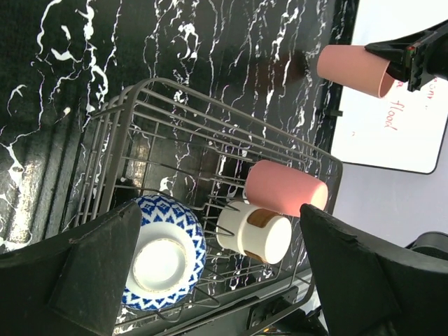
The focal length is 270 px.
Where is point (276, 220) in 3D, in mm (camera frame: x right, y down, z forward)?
(67, 65, 358)

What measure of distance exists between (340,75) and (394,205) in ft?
1.472

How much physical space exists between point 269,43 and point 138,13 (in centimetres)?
23.6

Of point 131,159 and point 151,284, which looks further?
point 131,159

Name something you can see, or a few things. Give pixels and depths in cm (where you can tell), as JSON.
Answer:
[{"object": "rack", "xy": [211, 113]}, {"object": "bowl", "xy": [164, 255], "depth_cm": 23.9}]

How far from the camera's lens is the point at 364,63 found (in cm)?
46.5

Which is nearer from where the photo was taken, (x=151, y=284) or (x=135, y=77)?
(x=151, y=284)

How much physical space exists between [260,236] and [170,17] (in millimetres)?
283

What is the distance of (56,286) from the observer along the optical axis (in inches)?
2.85

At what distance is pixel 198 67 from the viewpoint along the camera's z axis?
0.351 meters

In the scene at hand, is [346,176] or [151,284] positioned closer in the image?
[151,284]

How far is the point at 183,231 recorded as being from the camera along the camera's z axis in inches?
10.12

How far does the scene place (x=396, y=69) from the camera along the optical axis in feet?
1.409

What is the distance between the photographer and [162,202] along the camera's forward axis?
270 millimetres

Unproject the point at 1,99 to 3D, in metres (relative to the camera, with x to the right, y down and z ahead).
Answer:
(-0.178, -0.056, 0.215)

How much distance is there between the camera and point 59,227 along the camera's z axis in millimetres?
263

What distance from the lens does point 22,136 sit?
229 mm

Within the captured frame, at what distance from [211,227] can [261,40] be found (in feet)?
0.995
